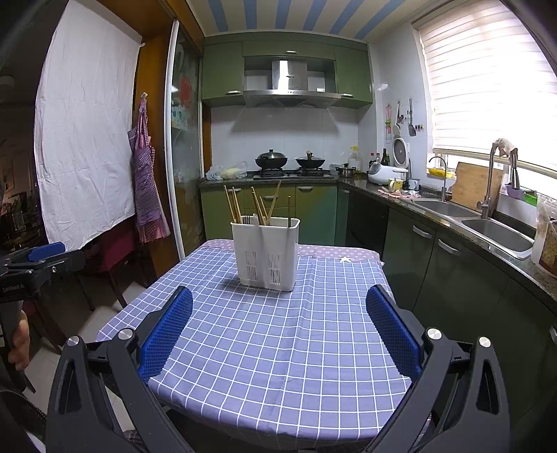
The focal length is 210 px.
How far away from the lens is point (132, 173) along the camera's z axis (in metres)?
1.22

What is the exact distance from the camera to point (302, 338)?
341 mm

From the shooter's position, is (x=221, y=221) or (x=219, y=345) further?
(x=221, y=221)

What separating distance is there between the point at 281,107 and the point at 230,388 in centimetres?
248.2

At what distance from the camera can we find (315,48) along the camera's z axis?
157.7cm

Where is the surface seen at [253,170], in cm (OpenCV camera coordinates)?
(-26.2, -67.1, 234.9)

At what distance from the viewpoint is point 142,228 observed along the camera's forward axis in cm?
131.7

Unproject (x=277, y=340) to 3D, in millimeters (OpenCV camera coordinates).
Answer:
(1, 193, 339)

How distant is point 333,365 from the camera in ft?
0.92

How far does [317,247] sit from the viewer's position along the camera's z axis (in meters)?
0.71

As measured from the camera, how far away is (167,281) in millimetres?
515

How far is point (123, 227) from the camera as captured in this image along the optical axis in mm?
1256

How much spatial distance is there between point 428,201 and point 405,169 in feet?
1.98

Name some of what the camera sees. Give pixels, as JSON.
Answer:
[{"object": "double sink", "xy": [466, 216]}]

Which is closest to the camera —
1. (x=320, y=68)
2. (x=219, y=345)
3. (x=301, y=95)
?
(x=219, y=345)

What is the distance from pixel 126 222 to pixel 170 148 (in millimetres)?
629

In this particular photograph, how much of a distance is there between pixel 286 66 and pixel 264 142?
2.982 feet

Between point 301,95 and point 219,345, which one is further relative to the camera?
point 301,95
